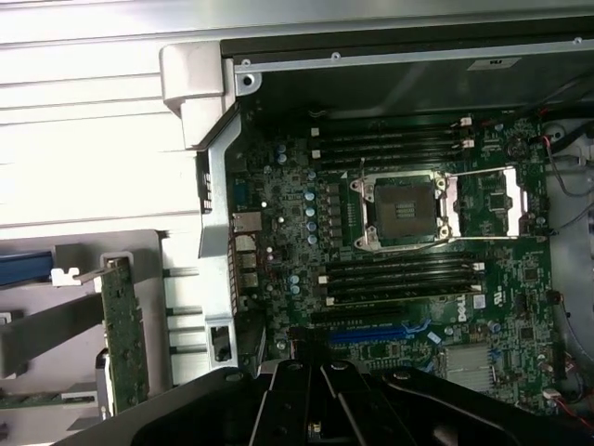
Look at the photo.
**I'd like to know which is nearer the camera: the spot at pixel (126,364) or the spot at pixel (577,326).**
The spot at pixel (126,364).

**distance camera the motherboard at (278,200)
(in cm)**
35.2 cm.

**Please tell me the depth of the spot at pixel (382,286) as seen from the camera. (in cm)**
35.3 cm.

